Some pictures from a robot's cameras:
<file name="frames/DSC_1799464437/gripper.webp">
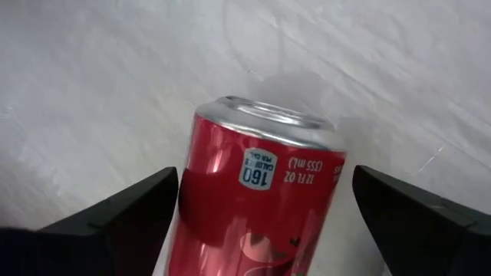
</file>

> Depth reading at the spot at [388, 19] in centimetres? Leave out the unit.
12.8
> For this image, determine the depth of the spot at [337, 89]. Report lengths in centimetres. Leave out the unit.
13.9
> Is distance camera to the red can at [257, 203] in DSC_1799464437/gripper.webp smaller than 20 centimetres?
yes
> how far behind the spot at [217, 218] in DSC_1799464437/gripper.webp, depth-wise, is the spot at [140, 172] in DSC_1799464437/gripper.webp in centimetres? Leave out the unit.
8.5
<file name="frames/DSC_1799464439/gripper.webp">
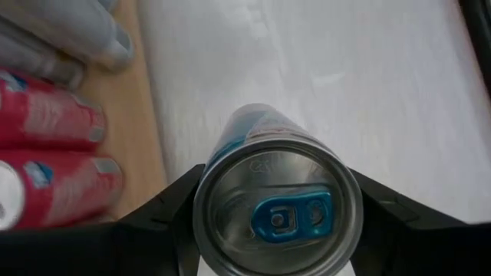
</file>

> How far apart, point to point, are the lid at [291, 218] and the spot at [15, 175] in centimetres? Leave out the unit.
18.7
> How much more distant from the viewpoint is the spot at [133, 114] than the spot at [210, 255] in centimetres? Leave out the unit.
21.3
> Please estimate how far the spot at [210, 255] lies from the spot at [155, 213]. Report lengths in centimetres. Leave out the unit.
2.3
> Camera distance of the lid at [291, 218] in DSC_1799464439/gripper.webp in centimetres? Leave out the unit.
7.3
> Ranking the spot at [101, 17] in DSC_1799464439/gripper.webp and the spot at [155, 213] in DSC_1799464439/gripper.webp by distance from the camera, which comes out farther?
spot at [101, 17] in DSC_1799464439/gripper.webp
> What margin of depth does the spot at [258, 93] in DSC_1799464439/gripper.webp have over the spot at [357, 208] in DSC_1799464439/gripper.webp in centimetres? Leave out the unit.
26.1
